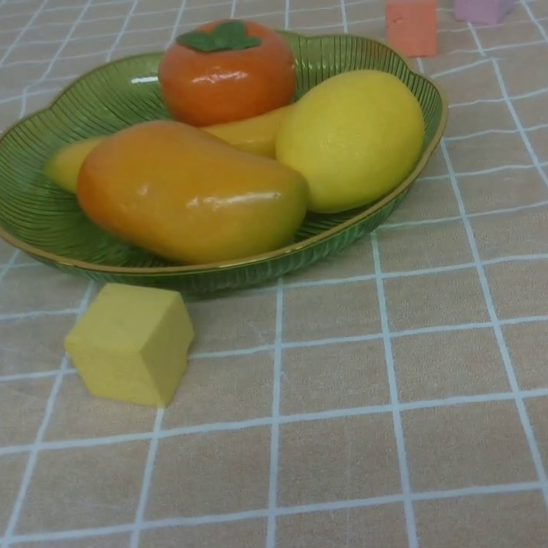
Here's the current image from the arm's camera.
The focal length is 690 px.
- need width of the yellow cube at [129, 337]
Measure in millimeters. Leave out the unit.
= 47
- How wide does the lemon at [352, 128] measure? Measure in millimeters. Leave out the unit.
= 69
- How far does the camera sit from the yellow cube at [129, 337]? Measure in millimeters. Leave out the unit.
= 269
- depth from camera for the lemon at [352, 128]
Measure in millimeters. Leave out the unit.
= 325
